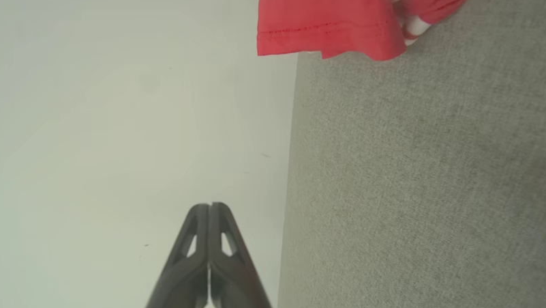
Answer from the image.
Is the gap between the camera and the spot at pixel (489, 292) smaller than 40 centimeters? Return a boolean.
True
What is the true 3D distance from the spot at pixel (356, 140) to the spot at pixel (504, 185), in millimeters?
140
